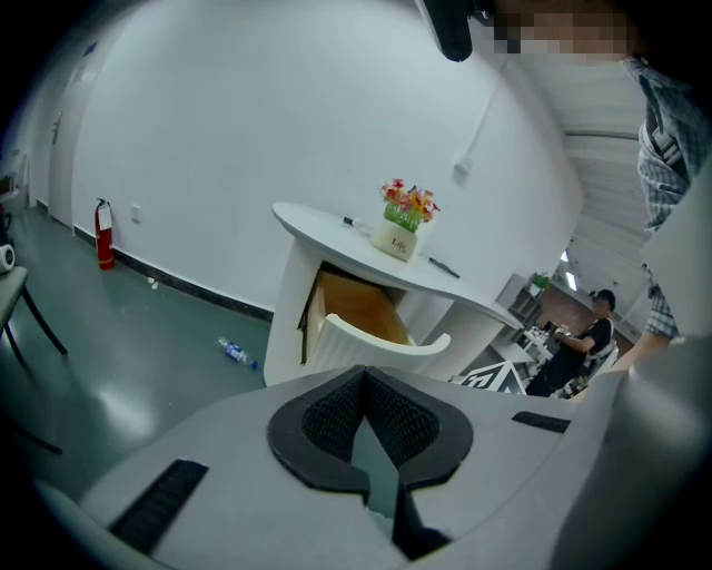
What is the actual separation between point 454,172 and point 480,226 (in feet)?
1.23

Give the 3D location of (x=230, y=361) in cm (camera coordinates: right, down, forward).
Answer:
(-60.1, 36.1, 64.4)

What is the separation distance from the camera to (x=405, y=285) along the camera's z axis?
0.29 metres

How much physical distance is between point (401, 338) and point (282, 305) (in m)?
0.34

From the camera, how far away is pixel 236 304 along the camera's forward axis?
0.86 metres

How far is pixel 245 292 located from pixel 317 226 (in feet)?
2.48

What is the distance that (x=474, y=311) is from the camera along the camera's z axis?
65.7cm

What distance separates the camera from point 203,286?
0.79 metres

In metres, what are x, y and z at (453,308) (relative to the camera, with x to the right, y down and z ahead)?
(0.468, 0.119, 0.767)

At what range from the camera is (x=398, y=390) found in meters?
0.08

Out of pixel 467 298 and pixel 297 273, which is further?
pixel 467 298

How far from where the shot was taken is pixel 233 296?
0.84 meters

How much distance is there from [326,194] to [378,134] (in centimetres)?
37.6

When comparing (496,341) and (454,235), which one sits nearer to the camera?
(454,235)

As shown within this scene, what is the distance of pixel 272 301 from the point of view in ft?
2.93

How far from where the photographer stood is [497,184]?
776 mm

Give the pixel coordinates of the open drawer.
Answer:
(377, 335)

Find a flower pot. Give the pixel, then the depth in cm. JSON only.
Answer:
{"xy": [403, 224], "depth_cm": 40.9}

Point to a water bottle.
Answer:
(236,353)

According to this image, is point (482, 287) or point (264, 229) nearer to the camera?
point (264, 229)
